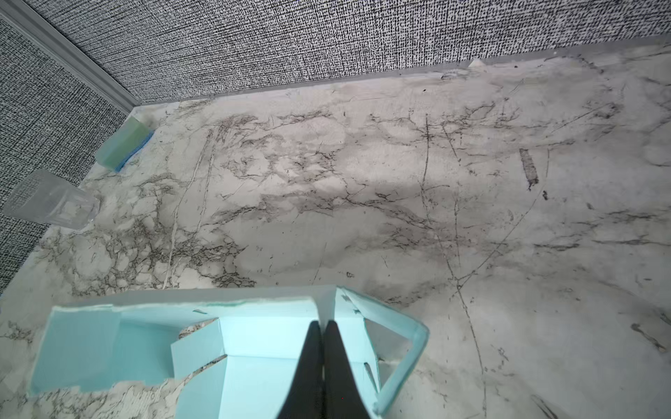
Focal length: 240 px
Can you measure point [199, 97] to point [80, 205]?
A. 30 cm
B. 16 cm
A. 30 cm
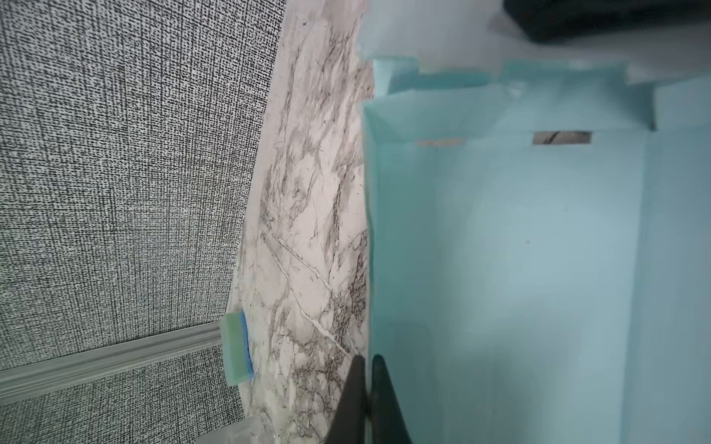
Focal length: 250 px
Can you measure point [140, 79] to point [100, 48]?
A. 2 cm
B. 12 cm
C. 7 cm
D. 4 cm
D. 4 cm
